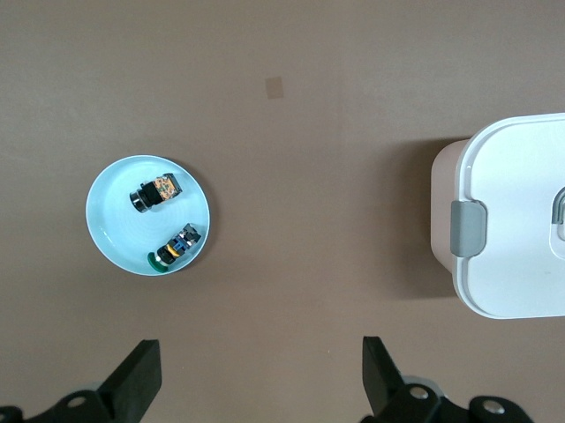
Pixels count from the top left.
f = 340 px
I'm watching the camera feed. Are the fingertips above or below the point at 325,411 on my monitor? above
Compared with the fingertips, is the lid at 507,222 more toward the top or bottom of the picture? top
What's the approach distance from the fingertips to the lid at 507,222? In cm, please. about 22.2 centimetres
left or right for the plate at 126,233 left
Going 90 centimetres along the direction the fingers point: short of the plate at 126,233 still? no
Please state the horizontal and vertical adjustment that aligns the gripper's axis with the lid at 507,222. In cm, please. 26.0 centimetres right, then 3.5 centimetres up
